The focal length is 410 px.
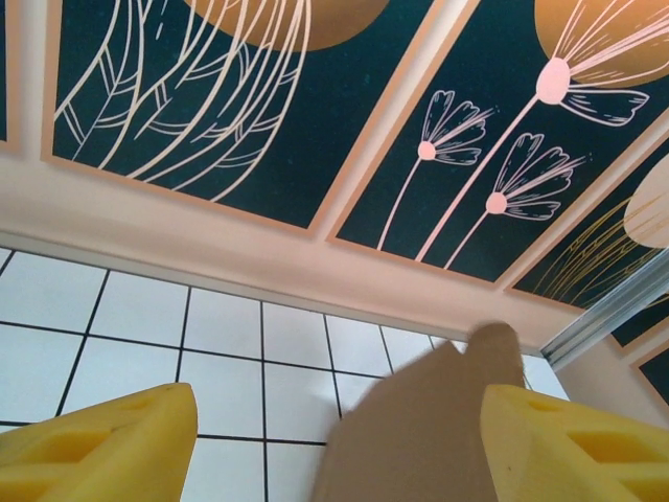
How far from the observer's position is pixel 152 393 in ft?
0.277

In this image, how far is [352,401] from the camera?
0.537 meters

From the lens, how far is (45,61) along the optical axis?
15.22 inches

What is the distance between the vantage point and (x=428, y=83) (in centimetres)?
45.6

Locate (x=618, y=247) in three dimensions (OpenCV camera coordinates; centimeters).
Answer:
(48.1, -1.0, 69.0)

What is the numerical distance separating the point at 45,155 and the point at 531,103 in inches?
21.91

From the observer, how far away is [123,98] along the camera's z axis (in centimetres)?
42.0

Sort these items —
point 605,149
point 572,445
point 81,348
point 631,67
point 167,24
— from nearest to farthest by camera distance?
point 572,445 → point 167,24 → point 81,348 → point 631,67 → point 605,149

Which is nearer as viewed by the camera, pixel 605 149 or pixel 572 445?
pixel 572 445

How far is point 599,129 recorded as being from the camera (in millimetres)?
527

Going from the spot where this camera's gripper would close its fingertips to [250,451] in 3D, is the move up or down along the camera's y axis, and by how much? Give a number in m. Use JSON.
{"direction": "down", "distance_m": 0.173}

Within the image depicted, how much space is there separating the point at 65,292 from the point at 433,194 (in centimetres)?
46.6

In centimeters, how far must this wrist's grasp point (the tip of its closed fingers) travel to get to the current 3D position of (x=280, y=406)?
42.1

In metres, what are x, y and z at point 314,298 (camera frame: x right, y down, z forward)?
(-0.029, 0.072, 0.658)

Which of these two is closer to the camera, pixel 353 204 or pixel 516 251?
pixel 353 204

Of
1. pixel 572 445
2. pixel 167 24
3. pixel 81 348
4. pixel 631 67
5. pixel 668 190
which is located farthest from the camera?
pixel 668 190

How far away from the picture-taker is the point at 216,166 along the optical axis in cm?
48.6

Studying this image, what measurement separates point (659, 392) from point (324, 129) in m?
0.721

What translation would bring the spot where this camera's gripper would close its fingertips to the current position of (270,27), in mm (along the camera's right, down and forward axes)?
(-62, -252, 302)

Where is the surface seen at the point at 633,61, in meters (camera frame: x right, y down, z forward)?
(0.347, -0.221, 0.472)

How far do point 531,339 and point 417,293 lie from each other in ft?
1.081

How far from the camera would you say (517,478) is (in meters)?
0.078

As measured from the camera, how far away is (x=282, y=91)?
439 mm

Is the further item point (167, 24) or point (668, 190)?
point (668, 190)

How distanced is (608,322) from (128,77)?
0.879 meters

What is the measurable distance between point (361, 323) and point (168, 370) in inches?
11.83

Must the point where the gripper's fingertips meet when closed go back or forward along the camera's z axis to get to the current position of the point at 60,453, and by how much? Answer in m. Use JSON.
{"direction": "back", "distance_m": 0.024}
